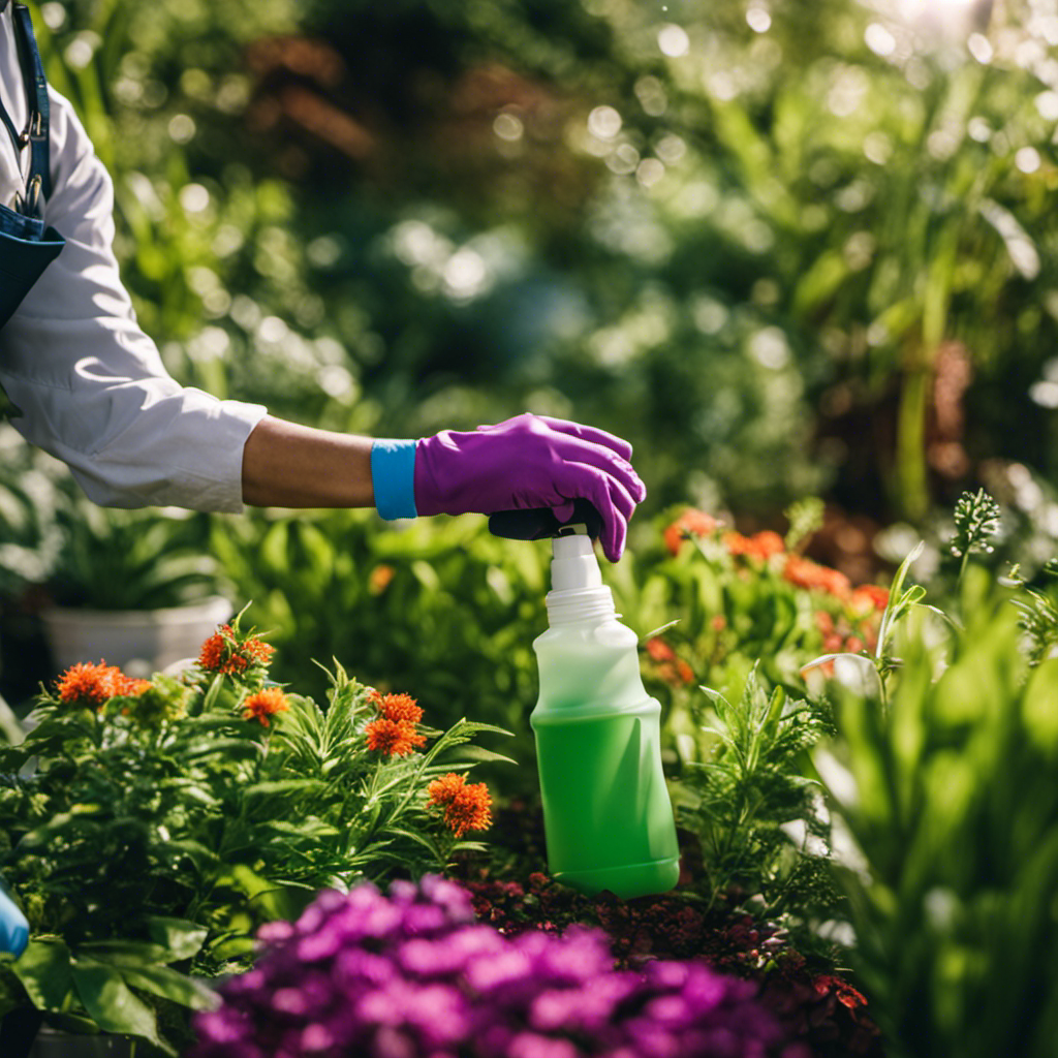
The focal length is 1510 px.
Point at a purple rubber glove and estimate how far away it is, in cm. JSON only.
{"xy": [529, 472], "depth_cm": 103.7}
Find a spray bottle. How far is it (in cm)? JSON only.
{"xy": [595, 727], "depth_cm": 100.5}
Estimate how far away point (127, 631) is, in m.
1.603
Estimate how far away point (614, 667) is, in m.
1.011
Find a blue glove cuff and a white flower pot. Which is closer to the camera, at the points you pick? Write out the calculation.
Blue glove cuff: at (394, 478), depth ≈ 107.6 cm
White flower pot: at (132, 633), depth ≈ 160.2 cm
Compare the depths: 107.6 < 160.2
Answer: blue glove cuff
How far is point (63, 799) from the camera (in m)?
0.906
